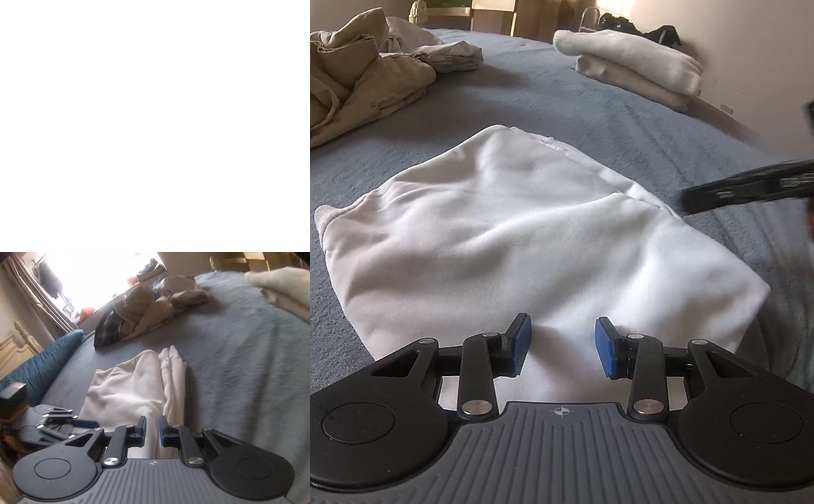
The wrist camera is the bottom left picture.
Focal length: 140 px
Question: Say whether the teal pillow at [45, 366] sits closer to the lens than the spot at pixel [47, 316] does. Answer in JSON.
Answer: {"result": true}

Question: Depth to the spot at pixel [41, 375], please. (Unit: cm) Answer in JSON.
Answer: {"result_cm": 72.9}

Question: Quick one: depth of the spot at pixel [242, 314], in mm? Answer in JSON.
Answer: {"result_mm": 279}

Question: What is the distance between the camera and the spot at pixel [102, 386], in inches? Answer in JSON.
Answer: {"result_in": 12.4}

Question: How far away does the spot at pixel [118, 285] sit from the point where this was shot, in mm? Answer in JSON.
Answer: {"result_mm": 1835}

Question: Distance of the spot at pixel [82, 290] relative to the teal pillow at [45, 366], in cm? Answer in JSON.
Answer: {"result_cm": 187.8}

